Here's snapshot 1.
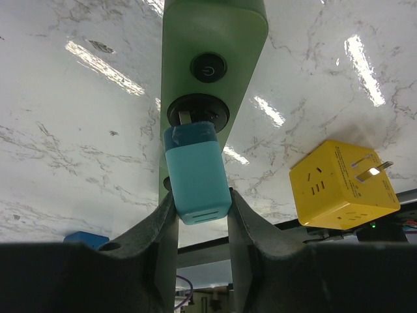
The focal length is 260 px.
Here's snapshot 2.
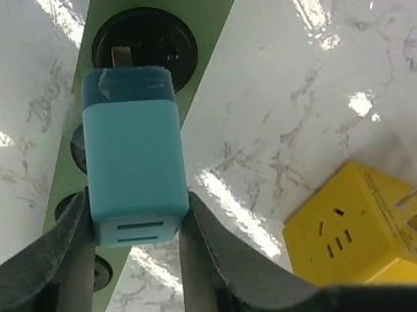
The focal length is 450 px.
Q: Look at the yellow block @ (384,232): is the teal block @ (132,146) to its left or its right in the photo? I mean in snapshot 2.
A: left
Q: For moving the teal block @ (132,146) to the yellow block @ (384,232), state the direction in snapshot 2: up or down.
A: down
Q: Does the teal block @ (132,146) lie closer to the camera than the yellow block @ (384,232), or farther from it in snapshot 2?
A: closer
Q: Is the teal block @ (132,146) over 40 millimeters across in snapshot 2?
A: no
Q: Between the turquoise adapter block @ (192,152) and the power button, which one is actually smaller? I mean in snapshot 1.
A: the power button
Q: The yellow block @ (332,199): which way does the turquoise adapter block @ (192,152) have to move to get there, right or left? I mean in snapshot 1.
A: right
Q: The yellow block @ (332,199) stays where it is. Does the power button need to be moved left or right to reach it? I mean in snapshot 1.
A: right
